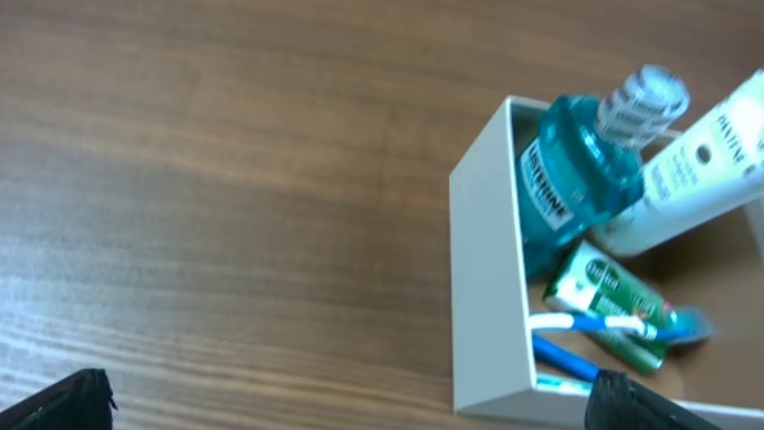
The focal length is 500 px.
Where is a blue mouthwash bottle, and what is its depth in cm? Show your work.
Pixel: (581, 178)
Endpoints: (549, 109), (626, 208)
Apparent size = √((626 - 549)² + (208 - 109)²) = 125 px
Actual size ≈ 7.3 cm
Depth = focal length × actual size / apparent size = 500 × 7.3 / 125 = 29.2 cm
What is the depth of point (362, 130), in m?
0.42
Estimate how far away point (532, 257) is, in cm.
35.0
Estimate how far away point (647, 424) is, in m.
0.08
